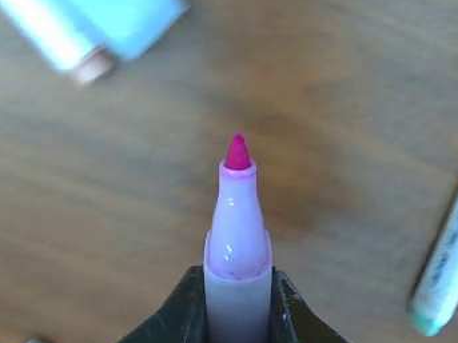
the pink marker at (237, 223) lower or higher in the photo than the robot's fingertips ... higher
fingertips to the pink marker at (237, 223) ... 4.6 cm
